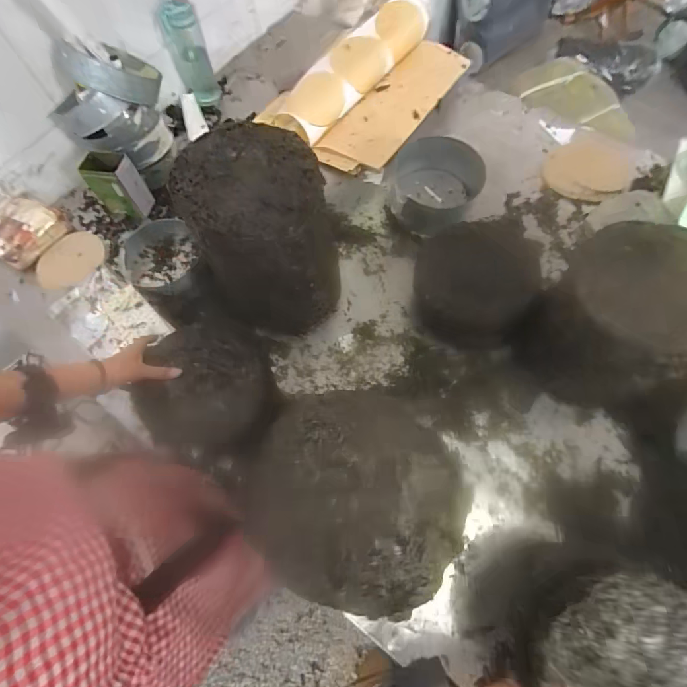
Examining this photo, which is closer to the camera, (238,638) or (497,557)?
(497,557)

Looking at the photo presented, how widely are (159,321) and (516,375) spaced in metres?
0.67

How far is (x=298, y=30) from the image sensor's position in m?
1.07

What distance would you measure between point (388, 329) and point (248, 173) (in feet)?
1.24

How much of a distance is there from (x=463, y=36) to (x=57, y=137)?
1.75m

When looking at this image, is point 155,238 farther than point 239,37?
No

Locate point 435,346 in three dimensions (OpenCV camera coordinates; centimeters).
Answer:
(17.5, 0.6, 74.6)

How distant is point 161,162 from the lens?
85.6 cm

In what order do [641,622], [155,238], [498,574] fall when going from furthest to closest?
[155,238]
[498,574]
[641,622]

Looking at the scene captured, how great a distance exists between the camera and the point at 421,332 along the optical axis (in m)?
0.76

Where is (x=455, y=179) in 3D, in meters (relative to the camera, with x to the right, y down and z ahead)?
(0.249, -0.364, 0.871)

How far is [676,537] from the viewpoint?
0.59m

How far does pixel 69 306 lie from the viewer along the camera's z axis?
0.78 metres

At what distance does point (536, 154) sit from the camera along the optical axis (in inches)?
36.65

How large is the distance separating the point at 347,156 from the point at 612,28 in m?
2.11

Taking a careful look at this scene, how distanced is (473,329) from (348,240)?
315mm

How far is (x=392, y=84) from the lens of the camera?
966mm

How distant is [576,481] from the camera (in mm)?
642

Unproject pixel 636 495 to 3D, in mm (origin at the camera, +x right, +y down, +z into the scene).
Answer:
(478, 247, 640)

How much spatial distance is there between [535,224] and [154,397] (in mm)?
820

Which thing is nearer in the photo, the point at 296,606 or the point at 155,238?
the point at 155,238

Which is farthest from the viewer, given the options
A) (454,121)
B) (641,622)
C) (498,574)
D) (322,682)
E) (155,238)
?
(322,682)

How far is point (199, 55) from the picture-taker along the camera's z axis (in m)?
0.93
